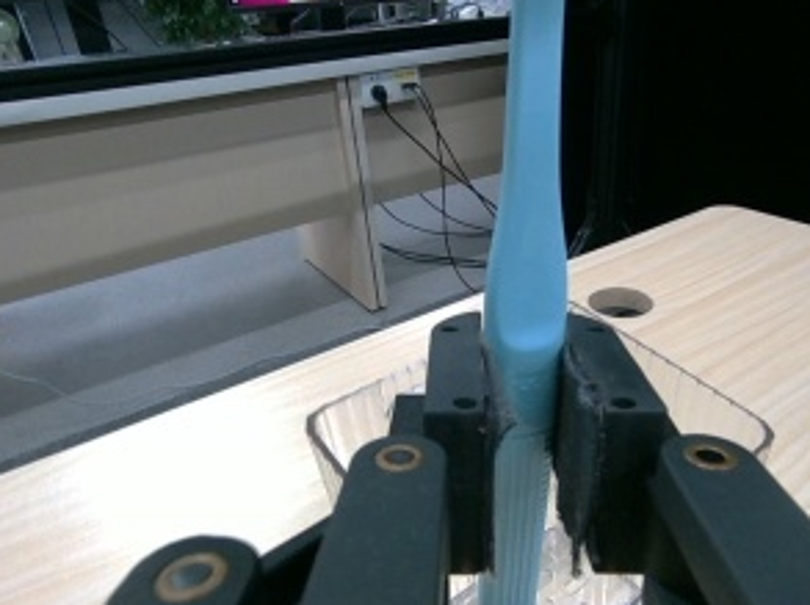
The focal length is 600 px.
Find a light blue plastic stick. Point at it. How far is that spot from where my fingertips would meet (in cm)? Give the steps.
Where the fingertips would meet: at (521, 360), depth ≈ 11.4 cm
Light blue plastic stick: at (523, 321), depth ≈ 8.7 cm
Forward = object depth − fingertip depth = 8.7 − 11.4 = -2.7 cm
Right of the fingertips ≈ -0.2 cm
Down from the fingertips ≈ -0.7 cm
Straight-line distance = √(forward² + right² + down²) = √((-2.7)² + (-0.2)² + (-0.7)²) = 2.8 cm
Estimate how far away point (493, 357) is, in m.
0.090
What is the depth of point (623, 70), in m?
1.274
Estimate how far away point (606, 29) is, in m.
1.265
